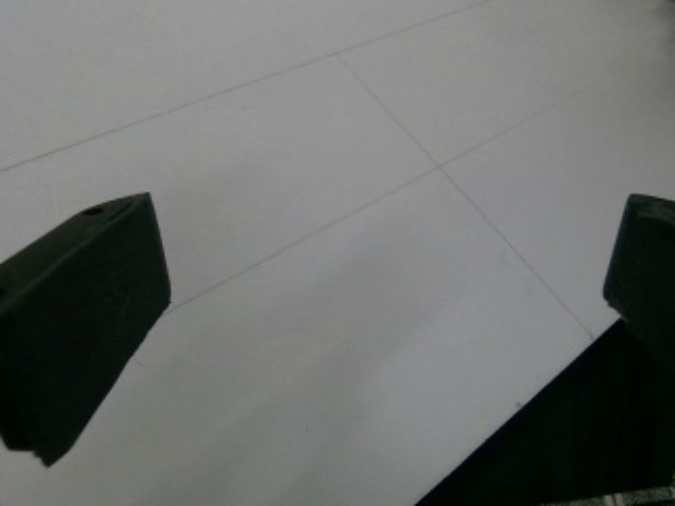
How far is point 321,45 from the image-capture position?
10.35 inches

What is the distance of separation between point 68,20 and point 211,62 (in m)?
0.078

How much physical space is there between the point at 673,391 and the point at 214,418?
188mm

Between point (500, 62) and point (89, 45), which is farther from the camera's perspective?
point (500, 62)

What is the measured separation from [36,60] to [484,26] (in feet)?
0.840

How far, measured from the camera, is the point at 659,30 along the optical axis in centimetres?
31.9

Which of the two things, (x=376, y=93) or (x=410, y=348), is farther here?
(x=376, y=93)

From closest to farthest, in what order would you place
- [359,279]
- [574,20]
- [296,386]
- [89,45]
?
1. [296,386]
2. [359,279]
3. [89,45]
4. [574,20]

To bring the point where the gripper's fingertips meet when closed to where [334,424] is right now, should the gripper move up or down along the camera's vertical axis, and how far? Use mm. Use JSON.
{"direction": "down", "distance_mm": 67}

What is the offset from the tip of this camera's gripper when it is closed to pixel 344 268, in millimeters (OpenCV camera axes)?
(-5, 11, 89)

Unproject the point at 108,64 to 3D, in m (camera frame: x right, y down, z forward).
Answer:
(-0.115, -0.095, 0.233)

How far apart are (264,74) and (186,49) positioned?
44 mm

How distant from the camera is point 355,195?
0.216 metres

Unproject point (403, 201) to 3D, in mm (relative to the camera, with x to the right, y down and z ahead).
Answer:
(32, -25, 218)

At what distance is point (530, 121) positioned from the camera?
0.256 meters

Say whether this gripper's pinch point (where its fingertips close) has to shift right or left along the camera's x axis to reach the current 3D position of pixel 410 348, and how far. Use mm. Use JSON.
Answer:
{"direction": "right", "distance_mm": 21}

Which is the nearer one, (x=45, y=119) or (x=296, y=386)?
(x=296, y=386)

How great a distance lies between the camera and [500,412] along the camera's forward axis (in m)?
0.175

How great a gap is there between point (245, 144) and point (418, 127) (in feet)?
0.297

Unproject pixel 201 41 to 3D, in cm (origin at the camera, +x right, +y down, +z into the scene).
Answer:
(-7.4, -11.5, 25.1)

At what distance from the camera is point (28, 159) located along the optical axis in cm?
20.1

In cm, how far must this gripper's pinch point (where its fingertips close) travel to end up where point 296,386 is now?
8.6

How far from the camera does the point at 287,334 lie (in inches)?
7.05

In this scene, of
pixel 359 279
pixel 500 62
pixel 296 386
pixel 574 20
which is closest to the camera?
pixel 296 386

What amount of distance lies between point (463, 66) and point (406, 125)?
0.216ft

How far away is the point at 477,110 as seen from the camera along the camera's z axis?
10.01 inches

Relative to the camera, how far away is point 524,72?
0.276 m
